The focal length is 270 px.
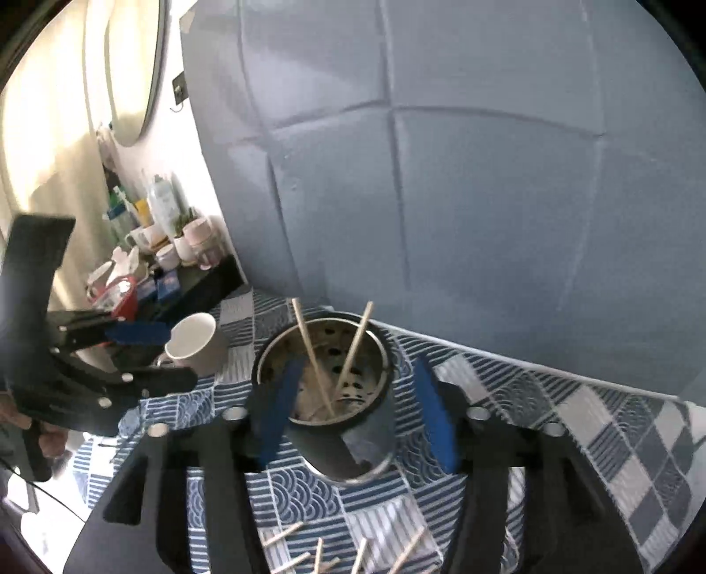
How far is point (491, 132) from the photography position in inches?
7.38

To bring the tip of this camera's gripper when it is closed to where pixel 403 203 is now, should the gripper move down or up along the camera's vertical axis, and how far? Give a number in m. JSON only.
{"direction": "up", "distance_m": 0.134}

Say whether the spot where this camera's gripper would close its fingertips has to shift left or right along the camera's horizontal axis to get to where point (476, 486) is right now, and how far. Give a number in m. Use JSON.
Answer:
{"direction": "right", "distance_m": 0.029}

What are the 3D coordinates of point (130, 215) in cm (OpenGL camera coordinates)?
(-70.3, 24.8, -62.2)

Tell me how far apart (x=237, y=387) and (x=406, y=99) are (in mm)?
427

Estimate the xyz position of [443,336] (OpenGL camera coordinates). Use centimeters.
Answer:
(13.4, -6.3, -38.0)

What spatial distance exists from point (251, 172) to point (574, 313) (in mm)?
487

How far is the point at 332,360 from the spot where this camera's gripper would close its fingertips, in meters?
0.12

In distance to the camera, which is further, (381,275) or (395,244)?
(381,275)

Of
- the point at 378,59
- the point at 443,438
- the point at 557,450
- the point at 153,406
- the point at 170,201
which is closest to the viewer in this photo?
the point at 557,450

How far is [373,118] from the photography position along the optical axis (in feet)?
0.77

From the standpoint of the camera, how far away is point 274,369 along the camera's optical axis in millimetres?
210

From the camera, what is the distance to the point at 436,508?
0.21 metres

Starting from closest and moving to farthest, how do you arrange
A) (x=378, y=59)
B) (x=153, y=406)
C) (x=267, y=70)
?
(x=378, y=59) → (x=267, y=70) → (x=153, y=406)

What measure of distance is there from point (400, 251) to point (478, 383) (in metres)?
0.20

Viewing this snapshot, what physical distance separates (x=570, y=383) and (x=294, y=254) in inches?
18.92

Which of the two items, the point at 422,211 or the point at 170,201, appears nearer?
the point at 422,211

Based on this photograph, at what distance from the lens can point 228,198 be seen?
446 mm

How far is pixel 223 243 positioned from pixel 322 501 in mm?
515

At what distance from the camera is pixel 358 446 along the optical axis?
18.3 centimetres

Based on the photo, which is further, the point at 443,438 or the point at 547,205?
the point at 547,205

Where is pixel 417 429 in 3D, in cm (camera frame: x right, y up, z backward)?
(7.8, -16.3, -28.9)

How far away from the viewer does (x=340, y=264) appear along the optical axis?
397 millimetres

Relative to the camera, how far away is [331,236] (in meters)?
0.37

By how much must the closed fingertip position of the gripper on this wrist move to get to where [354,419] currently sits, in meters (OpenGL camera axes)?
(0.001, -0.043, -0.029)

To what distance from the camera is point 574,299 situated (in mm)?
229

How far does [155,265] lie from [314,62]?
1.939ft
